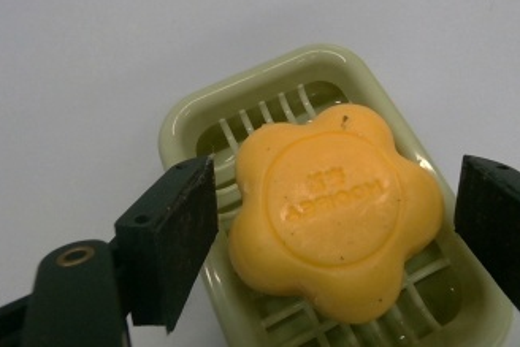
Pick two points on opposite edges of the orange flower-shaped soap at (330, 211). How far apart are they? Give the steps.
Physical size ≈ 5.8 cm
Opposite edges: (299, 294), (369, 110)
Apparent size = sqrt((369 - 299)^2 + (294 - 110)^2) = 197 px
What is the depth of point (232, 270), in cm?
11.1
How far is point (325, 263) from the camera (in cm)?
8.8
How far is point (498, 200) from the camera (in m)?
0.078
